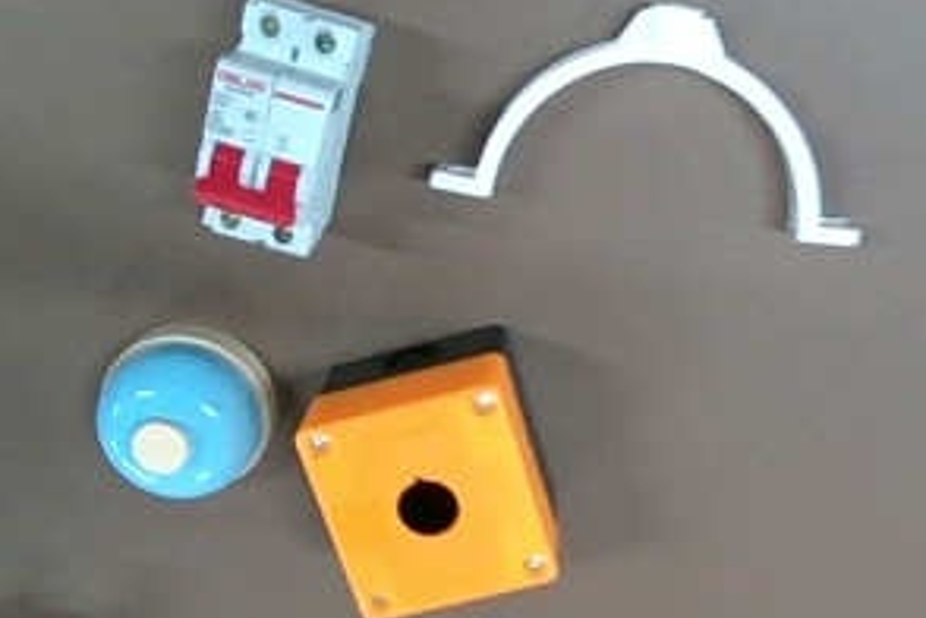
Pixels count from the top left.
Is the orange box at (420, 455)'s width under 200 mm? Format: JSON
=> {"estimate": true}
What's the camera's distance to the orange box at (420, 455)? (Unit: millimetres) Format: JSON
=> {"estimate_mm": 412}
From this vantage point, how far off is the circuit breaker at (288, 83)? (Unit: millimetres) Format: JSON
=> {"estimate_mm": 365}
